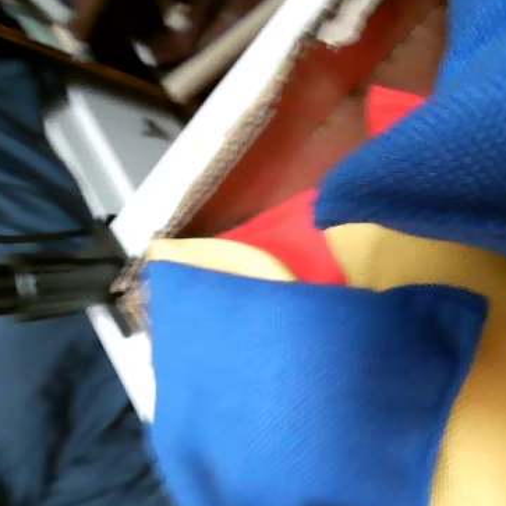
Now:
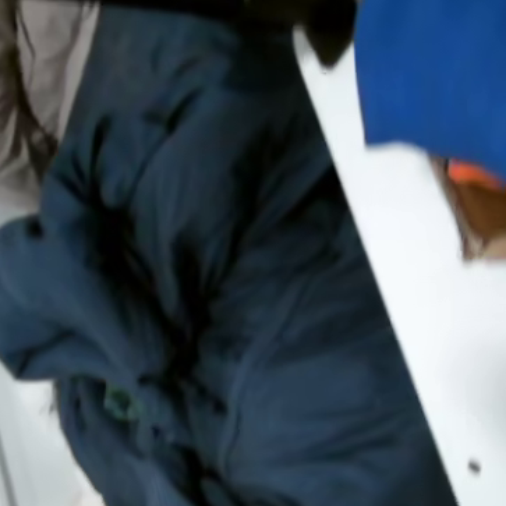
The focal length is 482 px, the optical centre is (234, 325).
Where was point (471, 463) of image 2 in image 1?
out of view
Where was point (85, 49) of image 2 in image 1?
out of view
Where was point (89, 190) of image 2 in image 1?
out of view
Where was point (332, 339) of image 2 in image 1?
out of view
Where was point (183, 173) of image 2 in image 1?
out of view
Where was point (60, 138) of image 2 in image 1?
out of view
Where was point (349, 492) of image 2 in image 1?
out of view
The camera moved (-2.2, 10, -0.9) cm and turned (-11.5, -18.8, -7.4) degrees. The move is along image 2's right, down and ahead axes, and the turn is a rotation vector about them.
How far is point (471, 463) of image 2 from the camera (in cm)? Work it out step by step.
Match in image 1: out of view, so can't triangulate
Depth ≈ 29.5 cm
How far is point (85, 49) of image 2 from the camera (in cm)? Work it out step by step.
Match in image 1: out of view, so can't triangulate
Depth ≈ 72.2 cm
